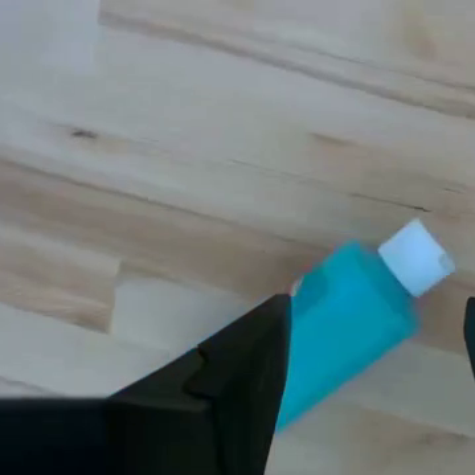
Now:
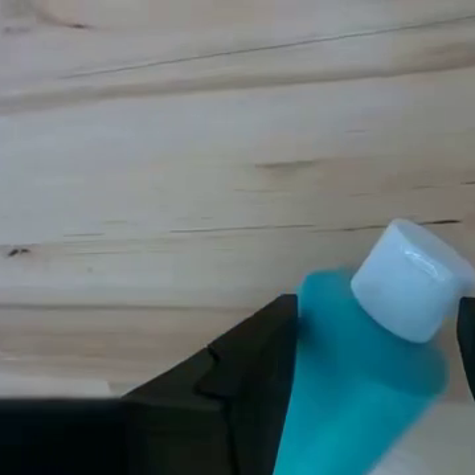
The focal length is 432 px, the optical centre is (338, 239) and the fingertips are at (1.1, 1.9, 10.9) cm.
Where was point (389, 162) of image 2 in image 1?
[399, 160]
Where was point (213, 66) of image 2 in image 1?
[292, 54]
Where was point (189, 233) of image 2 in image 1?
[243, 165]
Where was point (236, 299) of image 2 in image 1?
[270, 225]
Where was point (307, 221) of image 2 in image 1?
[334, 183]
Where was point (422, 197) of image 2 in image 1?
[412, 189]
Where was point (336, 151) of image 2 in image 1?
[367, 142]
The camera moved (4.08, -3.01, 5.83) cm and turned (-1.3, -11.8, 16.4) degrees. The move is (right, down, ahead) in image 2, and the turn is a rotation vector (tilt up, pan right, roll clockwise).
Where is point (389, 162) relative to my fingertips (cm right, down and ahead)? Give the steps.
Match in image 1: (399, 160)
Lens distortion: small
With the camera's turn undone = (399, 160) rotated by (1.3, 11.8, -16.4) degrees = (465, 118)
Disparity in x = 465 - 389 = 76 px
Pixels from centre = 465 - 338 = 127 px
Depth = (focal length · move right - pixels from centre · move ahead) / disparity = (432 · 4.08 - 127 · 5.83) / 76 = (1762.56 - 740.41) / 76 = 1022.15 / 76 = 13.4 cm
Right of the camera = (x - centre x) · depth / focal length = (389 - 338) · 13.4 / 432 = 1.6 cm
Down from the camera = (y - centre y) · depth / focal length = (162 - 239) · 13.4 / 432 = -2.4 cm
From the fingertips = (right, down, depth) - fingertips = (1.6, -2.4, 13.4) - (1.1, 1.9, 10.9) = (0.5, -4.3, 2.5) cm
Between the fingers? no
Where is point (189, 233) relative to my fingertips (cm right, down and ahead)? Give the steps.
Match in image 1: (243, 165)
Lens distortion: small
With the camera's turn undone = (243, 165) rotated by (1.3, 11.8, -16.4) degrees = (314, 174)
Disparity in x = 314 - 189 = 125 px
Pixels from centre = 314 - 338 = -24 px
Depth = (focal length · move right - pixels from centre · move ahead) / disparity = (432 · 4.08 - (-24) · 5.83) / 125 = (1762.56 - (-139.92)) / 125 = 1902.48 / 125 = 15.2 cm
Right of the camera = (x - centre x) · depth / focal length = (189 - 338) · 15.2 / 432 = -5.2 cm
Down from the camera = (y - centre y) · depth / focal length = (233 - 239) · 15.2 / 432 = -0.2 cm
From the fingertips = (right, down, depth) - fingertips = (-5.2, -0.2, 15.2) - (1.1, 1.9, 10.9) = (-6.3, -2.1, 4.3) cm
Between the fingers? no
